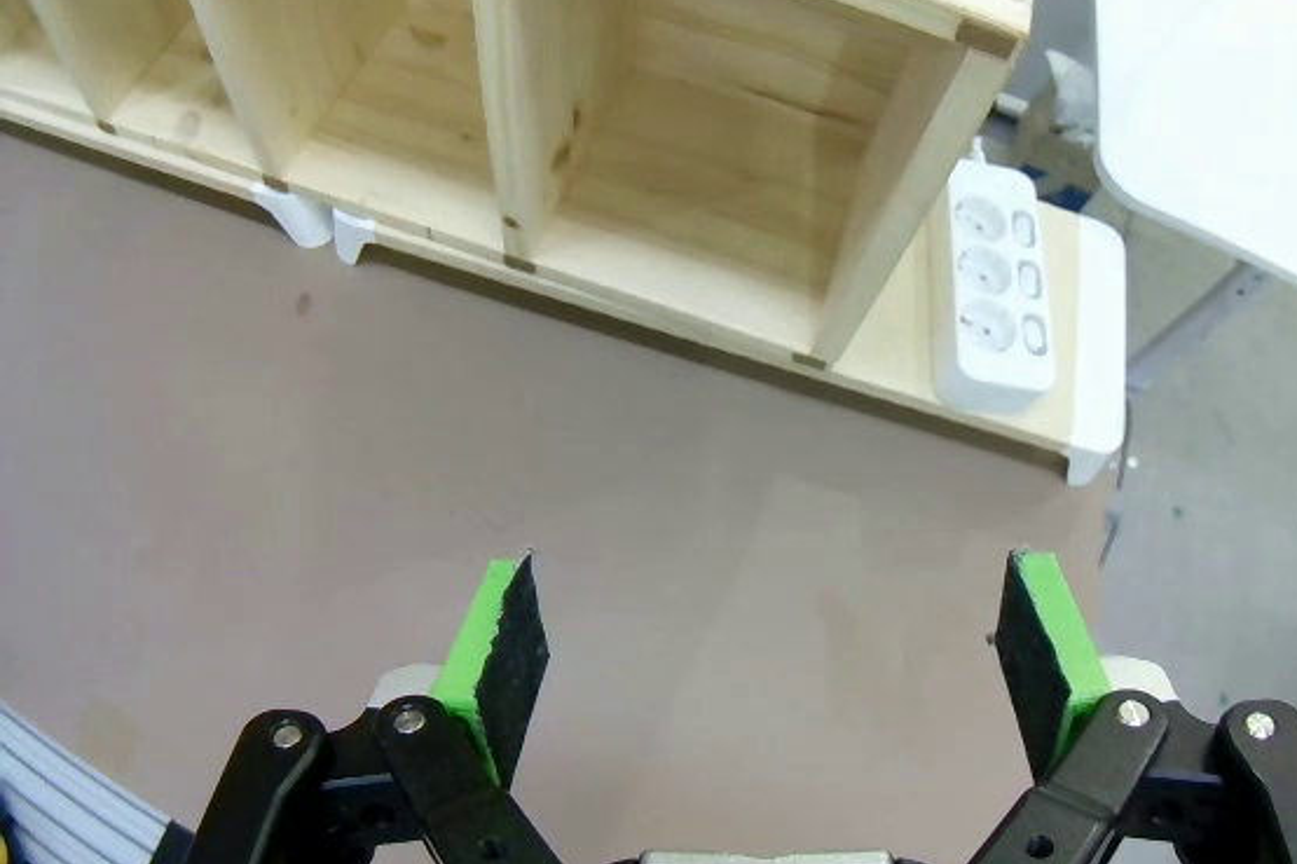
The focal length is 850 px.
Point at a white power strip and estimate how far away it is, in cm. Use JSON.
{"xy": [991, 305], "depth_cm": 52.6}
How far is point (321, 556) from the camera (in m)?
0.465
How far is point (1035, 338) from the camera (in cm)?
52.0
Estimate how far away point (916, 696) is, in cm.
49.2
